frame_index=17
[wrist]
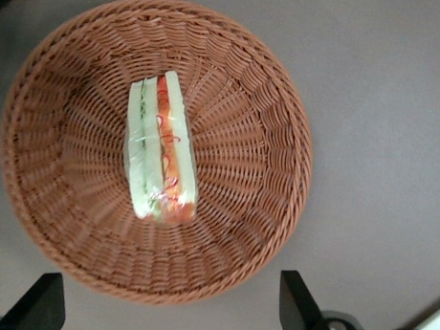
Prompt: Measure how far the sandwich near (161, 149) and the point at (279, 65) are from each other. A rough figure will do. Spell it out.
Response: One hundred twenty-four millimetres.

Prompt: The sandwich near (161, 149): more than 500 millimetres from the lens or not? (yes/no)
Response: No.

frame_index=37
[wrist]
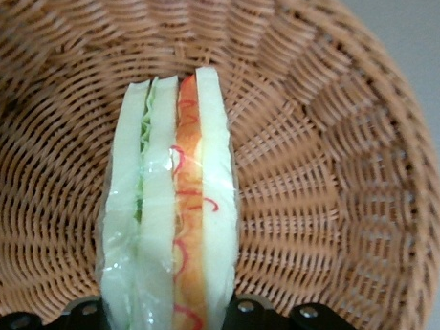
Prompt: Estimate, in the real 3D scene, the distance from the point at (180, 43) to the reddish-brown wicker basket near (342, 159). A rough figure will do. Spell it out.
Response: One hundred twelve millimetres.

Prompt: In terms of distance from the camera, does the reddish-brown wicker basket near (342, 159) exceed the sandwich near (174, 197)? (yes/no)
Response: Yes.

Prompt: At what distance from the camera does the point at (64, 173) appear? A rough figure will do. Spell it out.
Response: Two hundred ten millimetres.

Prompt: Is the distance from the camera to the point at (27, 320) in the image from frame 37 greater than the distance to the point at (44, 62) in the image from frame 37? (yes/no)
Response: No.

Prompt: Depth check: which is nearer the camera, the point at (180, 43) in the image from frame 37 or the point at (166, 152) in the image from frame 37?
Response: The point at (166, 152) in the image from frame 37.

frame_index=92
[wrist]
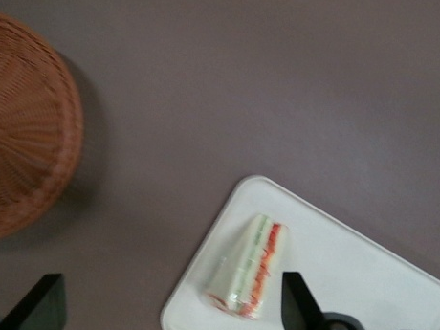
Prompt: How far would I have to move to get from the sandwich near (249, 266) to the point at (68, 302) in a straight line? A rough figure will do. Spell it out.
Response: Two hundred sixty millimetres.

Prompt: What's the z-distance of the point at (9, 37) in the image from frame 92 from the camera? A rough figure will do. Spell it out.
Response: Four hundred sixty-eight millimetres.

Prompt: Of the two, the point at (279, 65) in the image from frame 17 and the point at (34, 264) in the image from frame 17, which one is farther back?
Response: The point at (34, 264) in the image from frame 17.

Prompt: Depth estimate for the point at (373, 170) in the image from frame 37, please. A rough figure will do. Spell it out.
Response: One hundred ninety-eight millimetres.

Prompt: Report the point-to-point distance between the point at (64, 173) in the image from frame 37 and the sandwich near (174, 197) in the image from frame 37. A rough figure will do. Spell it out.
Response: One hundred four millimetres.

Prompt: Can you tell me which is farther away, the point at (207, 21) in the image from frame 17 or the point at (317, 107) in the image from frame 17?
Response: The point at (317, 107) in the image from frame 17.

